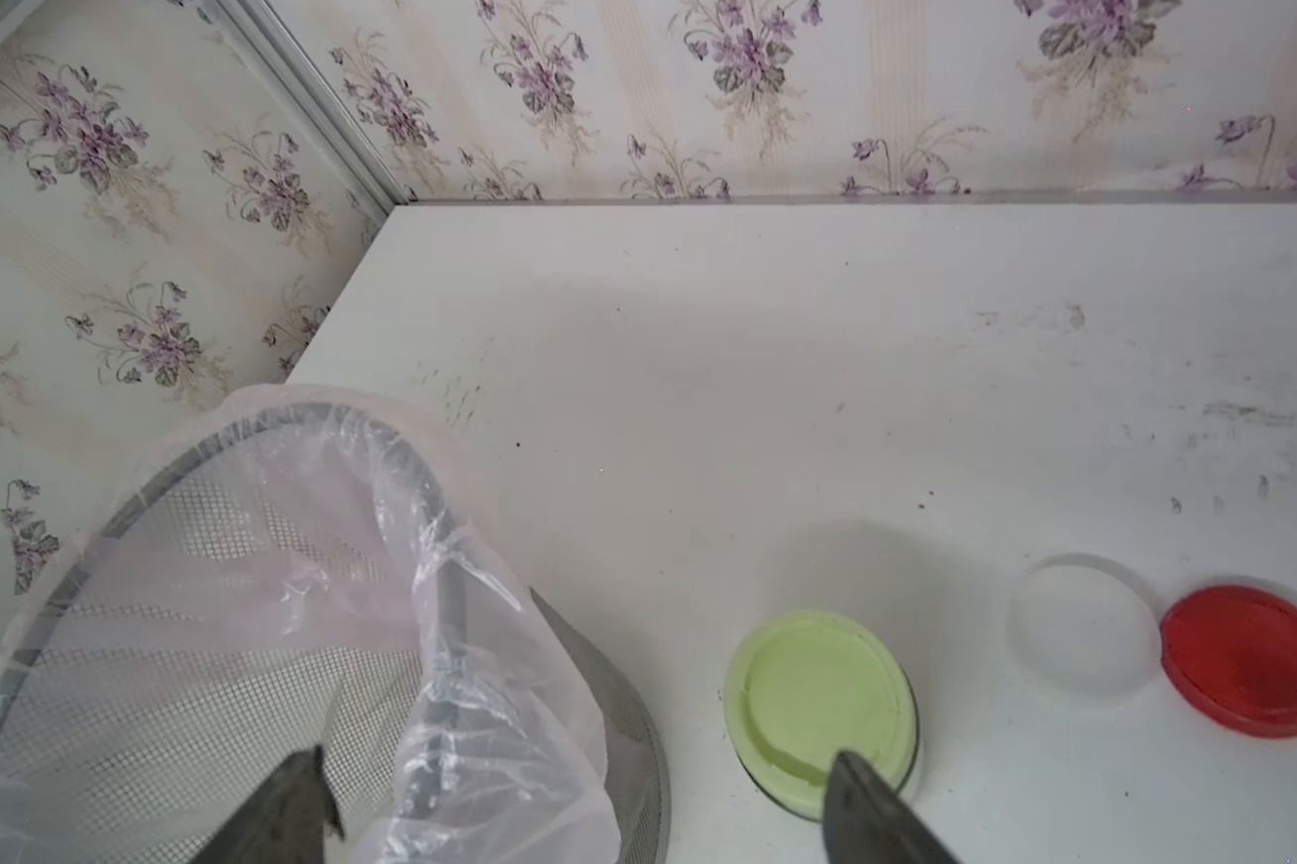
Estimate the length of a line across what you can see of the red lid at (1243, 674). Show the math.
Actual span ≈ 6.6 cm
Endpoints: (1224, 727), (1273, 594)
Span in the image = √((1273 − 1224)² + (727 − 594)²) = 142 px
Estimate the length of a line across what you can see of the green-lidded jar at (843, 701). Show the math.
Actual span ≈ 8.0 cm
Endpoints: (731, 745), (907, 677)
Span in the image = √((907 − 731)² + (745 − 677)²) = 189 px
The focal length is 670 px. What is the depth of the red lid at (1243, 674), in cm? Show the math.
Distance from the camera = focal length × actual span ÷ span in the image = 670 × 6.6 ÷ 142 = 31.1 cm
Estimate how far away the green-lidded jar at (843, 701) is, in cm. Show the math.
Distance from the camera = focal length × actual span ÷ span in the image = 670 × 8.0 ÷ 189 = 28.4 cm
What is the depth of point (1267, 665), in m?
0.313
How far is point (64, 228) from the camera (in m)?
0.643
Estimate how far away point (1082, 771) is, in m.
0.330
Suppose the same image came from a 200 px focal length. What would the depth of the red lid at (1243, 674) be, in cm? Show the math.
Distance from the camera = focal length × actual span ÷ span in the image = 200 × 6.6 ÷ 142 = 9.3 cm
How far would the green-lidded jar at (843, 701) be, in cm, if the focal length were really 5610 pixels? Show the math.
Distance from the camera = focal length × actual span ÷ span in the image = 5610 × 8.0 ÷ 189 = 237.5 cm
